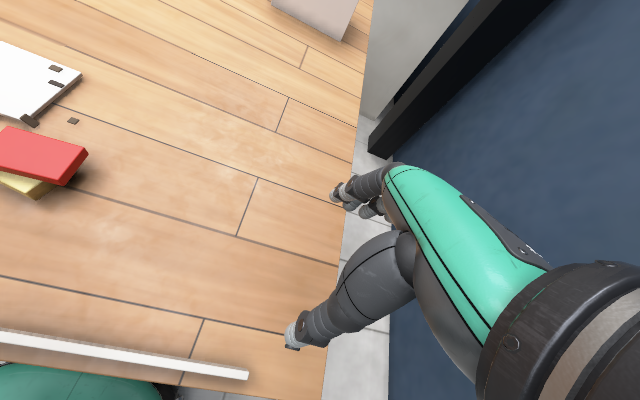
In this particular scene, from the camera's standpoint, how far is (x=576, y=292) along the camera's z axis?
0.05 m

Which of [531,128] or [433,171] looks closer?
[531,128]

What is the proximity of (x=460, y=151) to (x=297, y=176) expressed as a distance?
3.706 feet

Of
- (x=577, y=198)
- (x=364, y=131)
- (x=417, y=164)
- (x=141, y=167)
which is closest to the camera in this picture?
(x=141, y=167)

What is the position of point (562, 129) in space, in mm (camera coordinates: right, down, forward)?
(861, -250, 854)

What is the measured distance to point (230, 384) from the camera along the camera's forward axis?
32.9 centimetres

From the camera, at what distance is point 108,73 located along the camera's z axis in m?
0.46

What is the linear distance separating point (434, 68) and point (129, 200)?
5.087ft

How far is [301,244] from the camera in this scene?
456 millimetres

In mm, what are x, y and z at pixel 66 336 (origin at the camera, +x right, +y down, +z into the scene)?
(-308, 166, 292)

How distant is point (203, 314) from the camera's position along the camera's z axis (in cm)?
35.2

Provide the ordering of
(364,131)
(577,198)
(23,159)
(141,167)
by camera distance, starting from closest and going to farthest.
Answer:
(23,159) < (141,167) < (577,198) < (364,131)

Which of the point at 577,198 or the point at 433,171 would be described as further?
the point at 433,171

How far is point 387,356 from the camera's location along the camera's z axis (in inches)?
50.07

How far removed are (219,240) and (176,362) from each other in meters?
0.17

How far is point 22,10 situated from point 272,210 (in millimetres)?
603

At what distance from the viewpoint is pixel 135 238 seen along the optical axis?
0.36 meters

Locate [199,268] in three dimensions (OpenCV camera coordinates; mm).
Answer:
(-188, 107, 376)

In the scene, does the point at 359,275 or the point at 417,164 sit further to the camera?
the point at 417,164

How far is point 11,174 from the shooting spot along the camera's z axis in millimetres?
321

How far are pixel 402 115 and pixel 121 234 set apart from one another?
1594mm

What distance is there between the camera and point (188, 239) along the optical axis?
38.8 cm

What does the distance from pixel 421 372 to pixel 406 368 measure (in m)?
0.10
